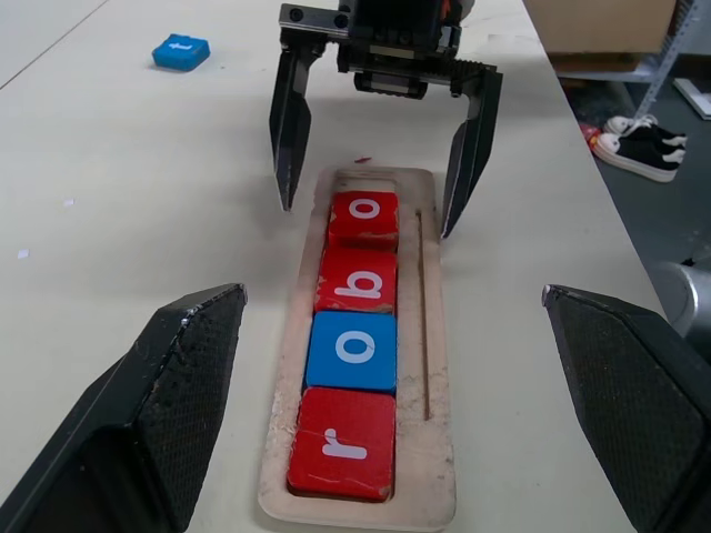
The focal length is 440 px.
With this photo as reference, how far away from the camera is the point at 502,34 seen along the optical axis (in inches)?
14.79

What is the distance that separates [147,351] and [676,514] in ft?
0.27

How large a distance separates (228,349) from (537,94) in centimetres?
30.2

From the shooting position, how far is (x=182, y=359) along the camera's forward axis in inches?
2.75

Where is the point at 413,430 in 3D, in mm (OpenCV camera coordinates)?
(19, 53, 143)

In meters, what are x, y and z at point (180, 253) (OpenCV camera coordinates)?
(-0.079, -0.006, 0.199)

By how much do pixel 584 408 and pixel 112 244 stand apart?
20.0cm

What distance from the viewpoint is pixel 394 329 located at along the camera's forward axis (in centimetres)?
16.4

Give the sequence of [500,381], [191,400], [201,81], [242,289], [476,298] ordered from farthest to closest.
1. [201,81]
2. [476,298]
3. [500,381]
4. [242,289]
5. [191,400]

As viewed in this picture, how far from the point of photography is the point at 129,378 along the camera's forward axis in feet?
0.21

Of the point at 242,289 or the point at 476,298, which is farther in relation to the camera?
the point at 476,298

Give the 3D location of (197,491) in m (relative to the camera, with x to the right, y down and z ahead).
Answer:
(-0.027, 0.038, 0.074)

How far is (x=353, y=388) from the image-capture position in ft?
0.49

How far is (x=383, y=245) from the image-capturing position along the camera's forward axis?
19.5 centimetres

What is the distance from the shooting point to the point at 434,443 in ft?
0.46

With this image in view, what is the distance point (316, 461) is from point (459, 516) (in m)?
0.05

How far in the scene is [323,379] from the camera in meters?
0.15

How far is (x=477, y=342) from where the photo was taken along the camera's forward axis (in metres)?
0.17

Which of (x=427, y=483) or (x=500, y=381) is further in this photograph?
(x=500, y=381)

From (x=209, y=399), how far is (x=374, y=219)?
0.13 meters

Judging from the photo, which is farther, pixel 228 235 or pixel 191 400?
pixel 228 235

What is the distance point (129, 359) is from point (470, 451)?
0.12 metres

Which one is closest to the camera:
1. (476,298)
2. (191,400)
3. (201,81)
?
(191,400)
